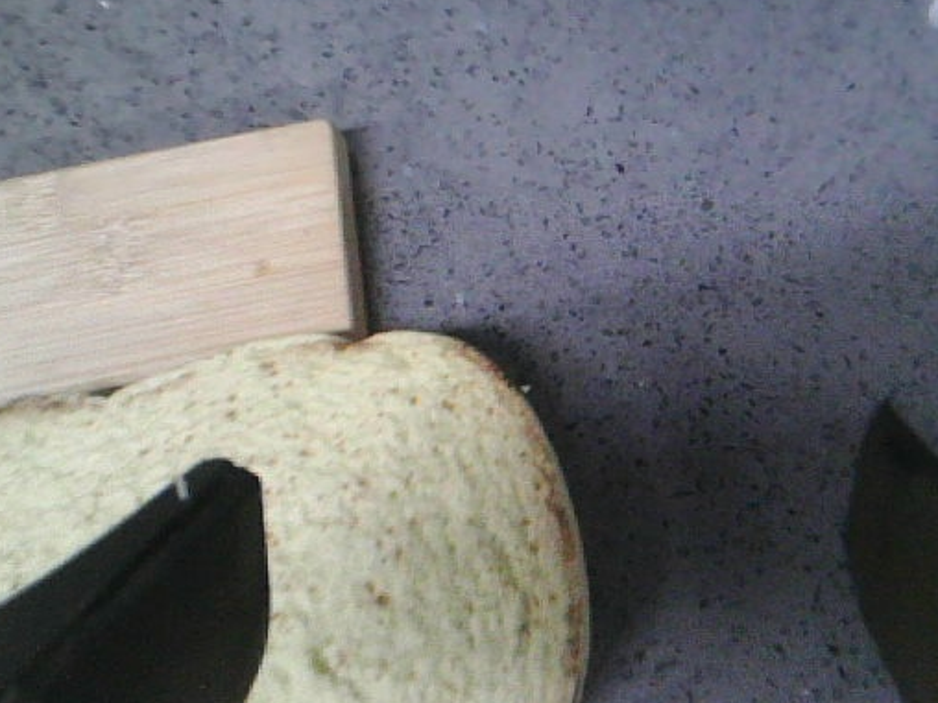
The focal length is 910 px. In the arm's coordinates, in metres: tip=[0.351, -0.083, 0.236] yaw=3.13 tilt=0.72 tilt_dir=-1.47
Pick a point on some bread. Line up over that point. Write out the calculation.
Bread: at (431, 589)
Where the gripper would land: (607, 564)
Gap right in the picture ≈ -0.039 m
Gap up in the picture ≈ -0.006 m
Picture right, in the arm's axes = (cos(yaw), sin(yaw)) = (cos(3.13), sin(3.13)) = (-1.000, 0.012)
Picture up, in the arm's axes = (-sin(yaw), cos(yaw)) = (-0.012, -1.000)
Move = gap right × picture right + gap up × picture up = -0.039 × (-1.000, 0.012) + (-0.006) × (-0.012, -1.000) = (0.039, 0.006) m
Goal = tip + move = (0.351, -0.083) + (0.039, 0.006) = (0.390, -0.077) m
Length of the move = √(0.039² + 0.006²) = 0.039 m
Already lined up (within 0.02 m)? 0.039 ≥ 0.02, so no
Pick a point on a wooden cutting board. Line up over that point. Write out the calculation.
Wooden cutting board: at (98, 275)
Where the gripper would land: (607, 564)
Gap right in the picture ≈ -0.136 m
Gap up in the picture ≈ 0.079 m
Picture right, in the arm's axes = (cos(yaw), sin(yaw)) = (cos(3.13), sin(3.13)) = (-1.000, 0.012)
Picture up, in the arm's axes = (-sin(yaw), cos(yaw)) = (-0.012, -1.000)
Move = gap right × picture right + gap up × picture up = -0.136 × (-1.000, 0.012) + 0.079 × (-0.012, -1.000) = (0.135, -0.081) m
Goal = tip + move = (0.351, -0.083) + (0.135, -0.081) = (0.486, -0.164) m
Length of the move = √(0.135² + (-0.081)²) = 0.157 m
Already lined up (within 0.02 m)? 0.157 ≥ 0.02, so no
